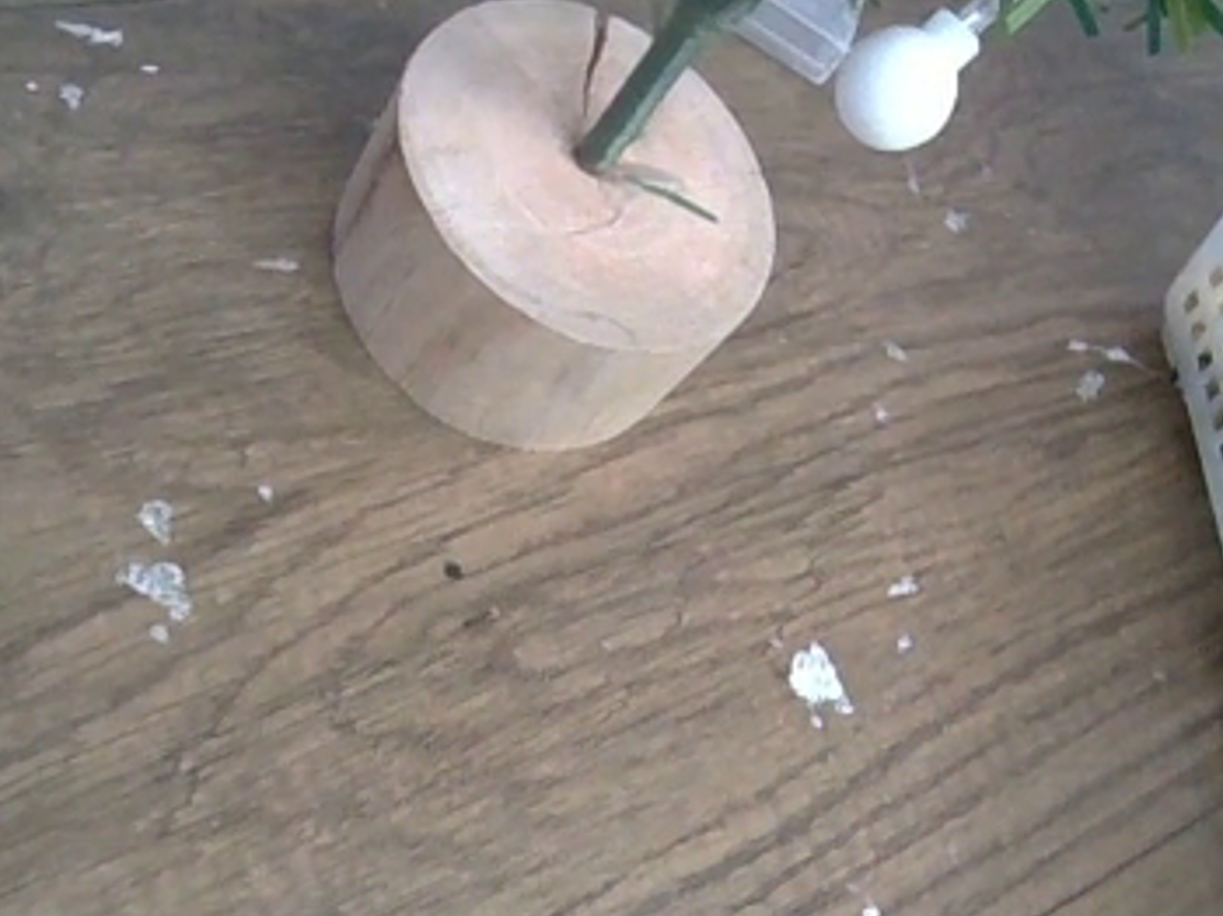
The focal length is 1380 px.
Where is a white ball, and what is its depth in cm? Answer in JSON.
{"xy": [892, 89], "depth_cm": 17.4}
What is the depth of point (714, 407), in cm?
36.3
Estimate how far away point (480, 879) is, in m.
0.291
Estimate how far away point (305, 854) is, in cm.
27.7
